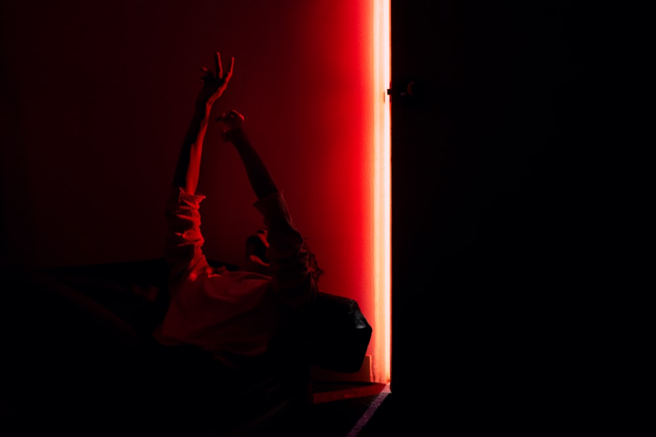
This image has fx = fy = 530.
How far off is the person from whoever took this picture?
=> about 167 cm
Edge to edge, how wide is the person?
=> about 46 cm
